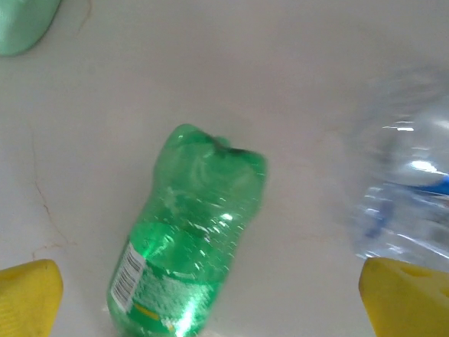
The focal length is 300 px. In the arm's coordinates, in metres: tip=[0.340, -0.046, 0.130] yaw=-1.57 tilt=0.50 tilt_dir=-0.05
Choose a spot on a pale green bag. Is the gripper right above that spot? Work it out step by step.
Pale green bag: pixel (6, 14)
Where the gripper would land: (206, 239)
Gap right in the image ≈ -0.114 m
Gap up in the image ≈ 0.127 m
Image right, in the arm's axes = (cos(yaw), sin(yaw)) = (cos(-1.57), sin(-1.57)) = (0.001, -1.000)
Image up, in the arm's axes = (-sin(yaw), cos(yaw)) = (1.000, 0.001)
Move = gap right × image right + gap up × image up = -0.114 × (0.001, -1.000) + 0.127 × (1.000, 0.001) = (0.127, 0.114) m
New position = tip + move = (0.340, -0.046) + (0.127, 0.114) = (0.467, 0.068) m
Length of the move = √(0.127² + 0.114²) = 0.171 m
Lined up (within 0.02 m)? 0.171 ≥ 0.02, so no
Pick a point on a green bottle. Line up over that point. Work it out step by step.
Green bottle: pixel (176, 259)
Where the gripper would land: (206, 239)
Gap right in the image ≈ -0.015 m
Gap up in the image ≈ -0.009 m
Image right, in the arm's axes = (cos(yaw), sin(yaw)) = (cos(-1.57), sin(-1.57)) = (0.001, -1.000)
Image up, in the arm's axes = (-sin(yaw), cos(yaw)) = (1.000, 0.001)
Move = gap right × image right + gap up × image up = -0.015 × (0.001, -1.000) + (-0.009) × (1.000, 0.001) = (-0.009, 0.015) m
New position = tip + move = (0.340, -0.046) + (-0.009, 0.015) = (0.331, -0.031) m
Length of the move = √((-0.009)² + 0.015²) = 0.017 m
Lined up to begin with (within 0.02 m)? 0.017 < 0.02, so yes
